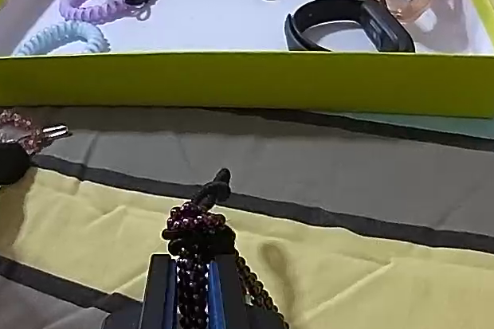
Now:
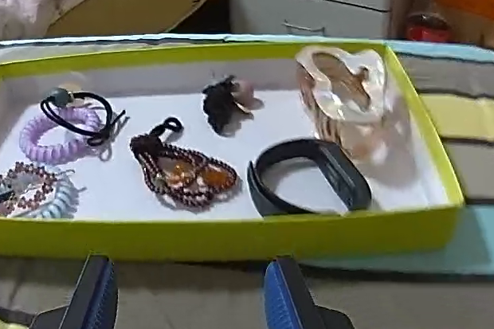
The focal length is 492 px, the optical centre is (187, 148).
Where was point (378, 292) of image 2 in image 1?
[419, 149]
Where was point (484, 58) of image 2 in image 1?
out of view
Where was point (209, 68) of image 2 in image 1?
out of view
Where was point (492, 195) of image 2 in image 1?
out of view
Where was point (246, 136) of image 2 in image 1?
out of view
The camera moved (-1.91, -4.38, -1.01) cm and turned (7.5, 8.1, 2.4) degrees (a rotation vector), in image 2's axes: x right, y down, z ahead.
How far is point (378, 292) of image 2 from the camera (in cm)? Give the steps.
Match in image 1: (419, 149)
Lens distortion: too large to triangulate
Depth by eye ≈ 20.5 cm
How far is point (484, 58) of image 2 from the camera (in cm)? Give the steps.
Match in image 1: out of view, so can't triangulate
Depth by eye ≈ 34.4 cm
